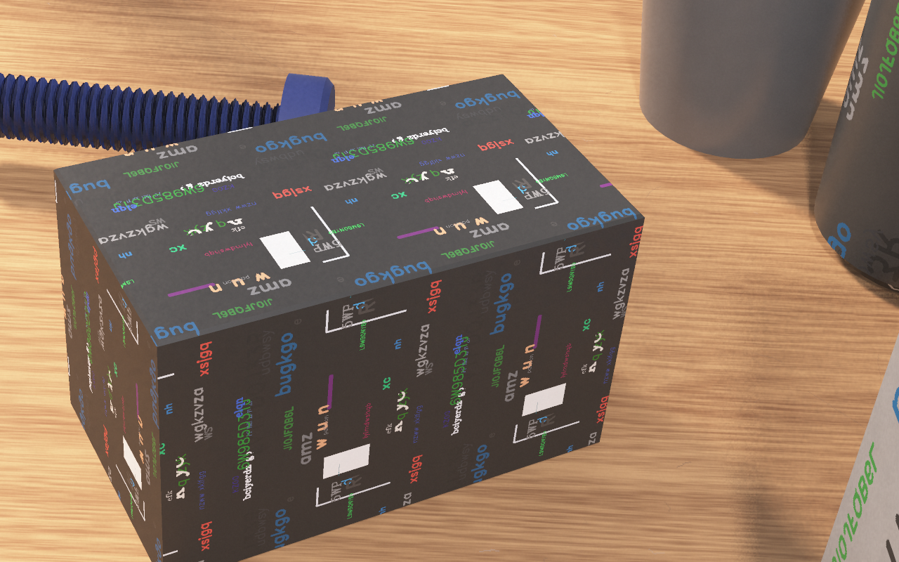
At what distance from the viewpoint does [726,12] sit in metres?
0.501

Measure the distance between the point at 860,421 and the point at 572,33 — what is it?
0.679 feet

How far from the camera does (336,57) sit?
0.567 metres

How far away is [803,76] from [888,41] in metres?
0.067

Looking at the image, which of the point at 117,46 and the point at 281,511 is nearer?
the point at 281,511

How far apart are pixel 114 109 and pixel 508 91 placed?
131mm

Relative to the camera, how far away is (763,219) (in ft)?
1.688

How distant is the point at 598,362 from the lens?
0.408 m

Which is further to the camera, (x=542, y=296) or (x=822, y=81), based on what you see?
(x=822, y=81)

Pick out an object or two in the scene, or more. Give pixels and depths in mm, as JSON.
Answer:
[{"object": "bolt", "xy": [140, 112], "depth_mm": 485}]

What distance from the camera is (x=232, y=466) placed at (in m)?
0.366

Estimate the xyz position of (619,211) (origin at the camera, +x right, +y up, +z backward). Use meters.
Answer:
(0.040, 0.016, -0.383)

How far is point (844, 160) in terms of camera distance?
1.584 ft

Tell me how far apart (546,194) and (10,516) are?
0.148 meters

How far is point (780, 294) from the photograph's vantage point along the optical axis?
1.593 feet

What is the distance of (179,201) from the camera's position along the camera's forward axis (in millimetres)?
371

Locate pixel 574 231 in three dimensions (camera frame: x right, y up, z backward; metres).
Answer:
(0.029, 0.011, -0.376)
